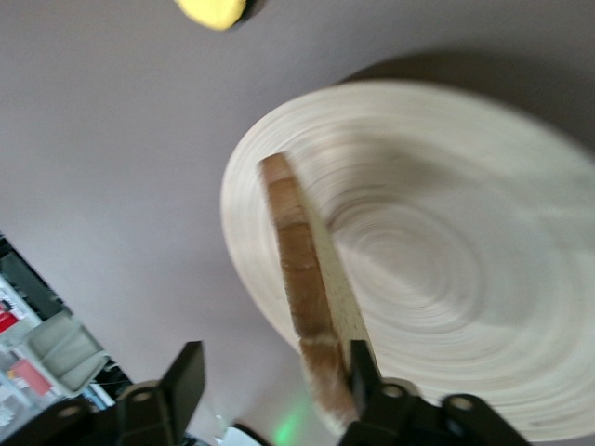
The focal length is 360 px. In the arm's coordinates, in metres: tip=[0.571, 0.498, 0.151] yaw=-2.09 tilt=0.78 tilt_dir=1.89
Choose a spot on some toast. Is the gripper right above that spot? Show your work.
Toast: pixel (302, 269)
Going straight down, the gripper lands at: (342, 269)
Error right in the image ≈ 0.000 m
Error up in the image ≈ 0.036 m
Image right, in the arm's axes = (cos(yaw), sin(yaw)) = (cos(-2.09), sin(-2.09)) = (-0.496, -0.868)
Image up, in the arm's axes = (-sin(yaw), cos(yaw)) = (0.868, -0.496)
Move = error right × image right + error up × image up = 0.000 × (-0.496, -0.868) + 0.036 × (0.868, -0.496) = (0.031, -0.018) m
New position = tip + move = (0.571, 0.498) + (0.031, -0.018) = (0.602, 0.480) m
Length of the move = √(0.031² + (-0.018)²) = 0.036 m
Lined up (within 0.02 m)? 0.036 ≥ 0.02, so no
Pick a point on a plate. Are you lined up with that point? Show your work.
Plate: pixel (465, 280)
Going straight down, the gripper lands at: (342, 269)
Error right in the image ≈ 0.063 m
Error up in the image ≈ -0.029 m
Image right, in the arm's axes = (cos(yaw), sin(yaw)) = (cos(-2.09), sin(-2.09)) = (-0.496, -0.868)
Image up, in the arm's axes = (-sin(yaw), cos(yaw)) = (0.868, -0.496)
Move = error right × image right + error up × image up = 0.063 × (-0.496, -0.868) + (-0.029) × (0.868, -0.496) = (-0.056, -0.040) m
New position = tip + move = (0.571, 0.498) + (-0.056, -0.040) = (0.515, 0.458) m
Length of the move = √((-0.056)² + (-0.040)²) = 0.069 m
Lined up (within 0.02 m)? 0.069 ≥ 0.02, so no
